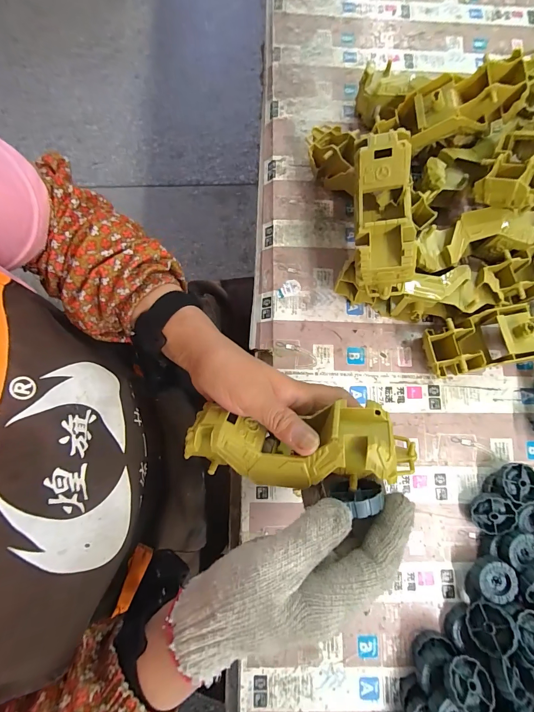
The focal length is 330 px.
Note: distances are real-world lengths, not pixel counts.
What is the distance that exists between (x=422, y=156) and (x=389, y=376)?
0.285 m

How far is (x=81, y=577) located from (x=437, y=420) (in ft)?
1.174

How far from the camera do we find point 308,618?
19.3cm

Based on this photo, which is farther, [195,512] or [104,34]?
[104,34]

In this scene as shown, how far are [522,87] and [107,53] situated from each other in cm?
186.4

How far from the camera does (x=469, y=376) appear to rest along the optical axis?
368 mm

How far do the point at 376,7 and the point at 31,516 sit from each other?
2.556 feet

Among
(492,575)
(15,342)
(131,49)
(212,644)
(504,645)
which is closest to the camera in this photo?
(212,644)

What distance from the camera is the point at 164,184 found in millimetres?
1322

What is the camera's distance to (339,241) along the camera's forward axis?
0.414m

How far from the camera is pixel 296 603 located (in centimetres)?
19.8

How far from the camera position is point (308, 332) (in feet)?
1.258

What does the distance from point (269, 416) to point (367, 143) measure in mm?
292

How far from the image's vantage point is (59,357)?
25.6 cm

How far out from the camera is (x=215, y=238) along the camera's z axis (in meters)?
1.256

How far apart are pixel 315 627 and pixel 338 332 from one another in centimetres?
27.6

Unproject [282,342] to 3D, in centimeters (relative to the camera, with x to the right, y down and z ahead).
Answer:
(1.9, -1.3, 38.1)

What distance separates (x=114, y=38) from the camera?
1.518 meters

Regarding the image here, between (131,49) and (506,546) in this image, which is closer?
(506,546)

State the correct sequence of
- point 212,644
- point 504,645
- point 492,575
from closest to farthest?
point 212,644 < point 504,645 < point 492,575

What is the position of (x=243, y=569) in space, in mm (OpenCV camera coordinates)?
(-15, 137, 203)

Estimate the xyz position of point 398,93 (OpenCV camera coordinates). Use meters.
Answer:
(0.159, -0.313, 0.412)

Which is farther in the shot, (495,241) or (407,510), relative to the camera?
(495,241)
